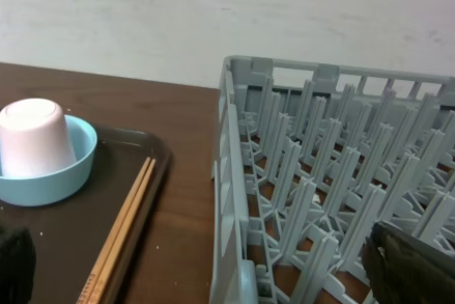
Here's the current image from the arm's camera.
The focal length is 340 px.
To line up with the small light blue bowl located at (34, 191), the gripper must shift left.
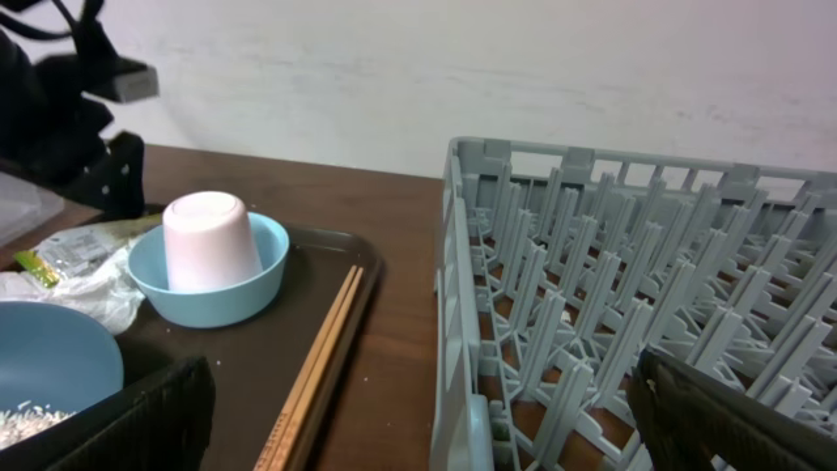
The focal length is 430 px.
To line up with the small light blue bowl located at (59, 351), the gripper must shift left.
